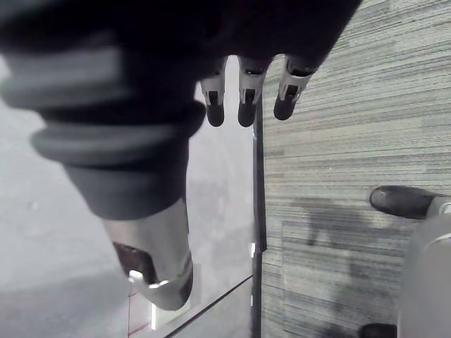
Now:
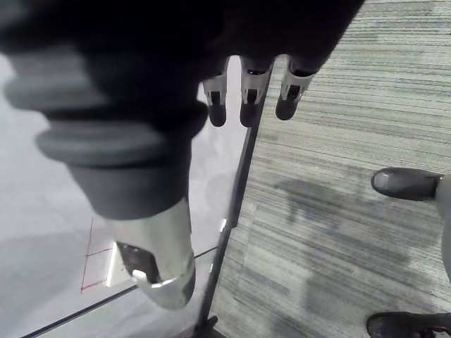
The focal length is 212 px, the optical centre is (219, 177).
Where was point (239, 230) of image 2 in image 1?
[270, 252]
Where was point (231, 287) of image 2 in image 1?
[278, 318]
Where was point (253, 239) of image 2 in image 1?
[287, 258]
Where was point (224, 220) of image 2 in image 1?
[252, 244]
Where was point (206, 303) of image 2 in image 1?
out of view
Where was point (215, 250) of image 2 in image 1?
[251, 279]
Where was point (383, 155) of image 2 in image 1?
[391, 141]
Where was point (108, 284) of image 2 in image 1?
[154, 327]
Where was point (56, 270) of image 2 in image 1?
[101, 316]
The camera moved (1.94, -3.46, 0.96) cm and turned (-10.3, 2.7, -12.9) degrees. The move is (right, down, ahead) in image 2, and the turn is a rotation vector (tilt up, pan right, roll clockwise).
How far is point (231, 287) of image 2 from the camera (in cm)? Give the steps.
Same point in image 1: (278, 318)
Lens distortion: small
With the camera's turn undone = (278, 318) rotated by (10.3, -2.7, 12.9) degrees = (237, 275)
Shift in y = 275 - 287 = -12 px
Pixels from centre = 275 - 177 = 98 px
Depth = (focal length * move down - pixels from centre * move ahead) / shift = (212 * (-3.46) - 98 * 0.96) / (-12) = (-733.52 - 94.08) / (-12) = -827.6 / (-12) = 69.0 cm
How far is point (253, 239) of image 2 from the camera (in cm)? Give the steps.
Same point in image 1: (287, 258)
Lens distortion: small
With the camera's turn undone = (287, 258) rotated by (10.3, -2.7, 12.9) degrees = (259, 227)
Shift in y = 227 - 239 = -12 px
Pixels from centre = 227 - 177 = 50 px
Depth = (focal length * move down - pixels from centre * move ahead) / shift = (212 * (-3.46) - 50 * 0.96) / (-12) = (-733.52 - 48) / (-12) = -781.52 / (-12) = 65.1 cm
